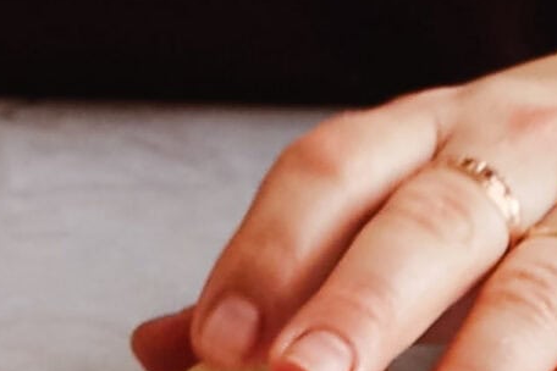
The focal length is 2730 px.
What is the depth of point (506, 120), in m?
0.514
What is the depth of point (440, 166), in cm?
49.7
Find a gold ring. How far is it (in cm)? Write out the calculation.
Pixel: (491, 190)
Edges: (448, 156), (520, 233)
Size in pixels = sqrt((520 - 448)^2 + (233 - 156)^2) = 105 px
True size ≈ 1.9 cm
Depth = focal length * true size / size in pixels = 2730 * 1.9 / 105 = 49.4 cm
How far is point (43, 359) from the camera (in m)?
0.549
